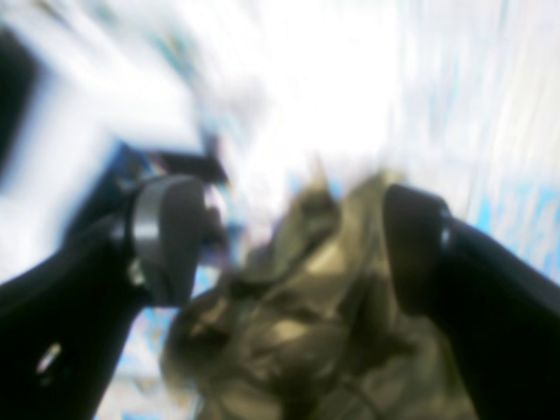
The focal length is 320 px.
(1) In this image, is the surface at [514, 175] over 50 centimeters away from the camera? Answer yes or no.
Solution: No
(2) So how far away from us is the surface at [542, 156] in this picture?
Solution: 24.7 centimeters
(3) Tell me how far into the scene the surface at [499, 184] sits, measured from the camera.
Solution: 24.6 centimeters
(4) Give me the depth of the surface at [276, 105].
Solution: 22.6 centimeters
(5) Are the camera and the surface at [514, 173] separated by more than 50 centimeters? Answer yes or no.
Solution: No
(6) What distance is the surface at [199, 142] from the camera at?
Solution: 22.3 centimeters
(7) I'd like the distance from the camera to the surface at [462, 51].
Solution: 23.5 centimeters
